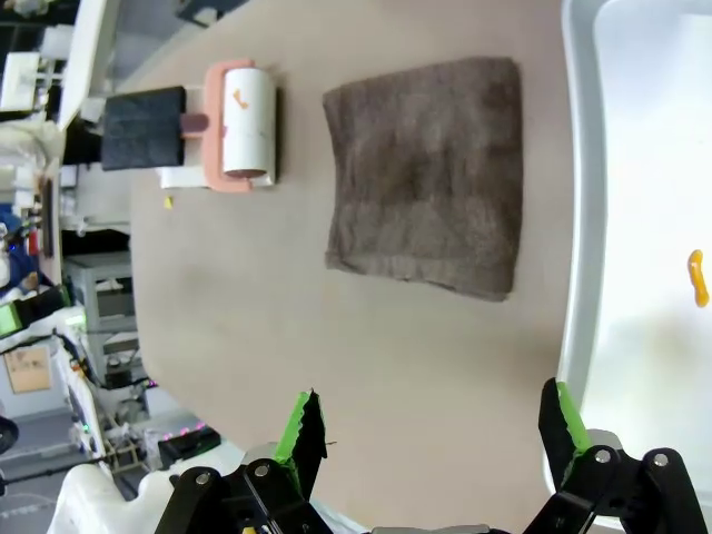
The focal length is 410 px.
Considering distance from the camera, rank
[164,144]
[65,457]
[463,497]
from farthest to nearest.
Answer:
[65,457]
[164,144]
[463,497]

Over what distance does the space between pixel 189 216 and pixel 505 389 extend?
45.2cm

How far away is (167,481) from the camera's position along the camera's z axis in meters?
0.584

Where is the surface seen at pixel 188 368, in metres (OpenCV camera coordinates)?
(-0.250, 0.139, 0.585)

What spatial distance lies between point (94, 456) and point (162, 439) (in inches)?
19.88

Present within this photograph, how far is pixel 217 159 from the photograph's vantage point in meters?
0.353

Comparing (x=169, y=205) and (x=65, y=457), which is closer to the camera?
(x=169, y=205)

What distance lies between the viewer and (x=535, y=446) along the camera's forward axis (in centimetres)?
24.8

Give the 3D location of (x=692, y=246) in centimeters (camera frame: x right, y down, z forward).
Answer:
(19.4, -1.9, 17.1)

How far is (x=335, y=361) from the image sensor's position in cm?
36.7

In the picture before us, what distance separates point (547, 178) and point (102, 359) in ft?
6.888

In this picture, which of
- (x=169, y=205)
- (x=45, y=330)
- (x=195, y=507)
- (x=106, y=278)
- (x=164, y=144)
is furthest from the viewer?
(x=106, y=278)

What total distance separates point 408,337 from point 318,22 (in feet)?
0.991

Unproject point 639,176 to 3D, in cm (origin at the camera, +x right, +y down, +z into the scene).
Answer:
(16.7, -6.0, 18.8)

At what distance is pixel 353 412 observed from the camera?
360 millimetres

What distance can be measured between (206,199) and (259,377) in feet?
0.766

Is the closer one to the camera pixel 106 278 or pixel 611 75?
pixel 611 75

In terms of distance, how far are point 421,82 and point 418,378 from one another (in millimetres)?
224

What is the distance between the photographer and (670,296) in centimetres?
18.3

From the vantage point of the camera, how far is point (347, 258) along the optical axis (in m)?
0.331

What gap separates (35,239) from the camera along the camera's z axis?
1740 millimetres

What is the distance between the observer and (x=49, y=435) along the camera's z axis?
383.1cm

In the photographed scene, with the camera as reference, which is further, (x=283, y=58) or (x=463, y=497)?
(x=283, y=58)
